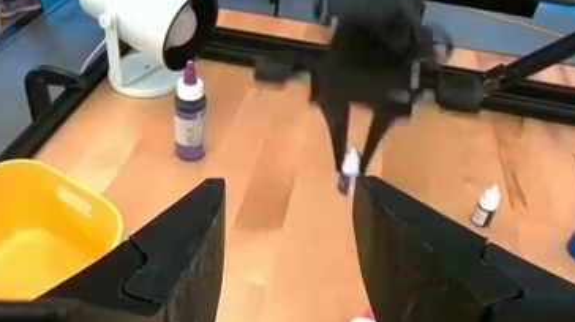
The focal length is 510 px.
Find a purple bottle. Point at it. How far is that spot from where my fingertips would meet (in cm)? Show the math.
Where the fingertips would meet: pixel (294, 202), depth: about 11.0 cm
Purple bottle: pixel (190, 116), depth: about 55.2 cm
Ahead = object depth - fingertip depth = 55.2 - 11.0 = 44.2 cm
Right of the fingertips: about -7.2 cm
Down from the fingertips: about -1.6 cm
Total distance = sqrt(ahead^2 + right^2 + down^2) = sqrt(44.2^2 + (-7.2)^2 + (-1.6)^2) = 44.8 cm
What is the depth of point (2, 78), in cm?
235.5
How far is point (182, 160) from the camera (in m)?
0.592
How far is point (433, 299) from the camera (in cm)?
7.1
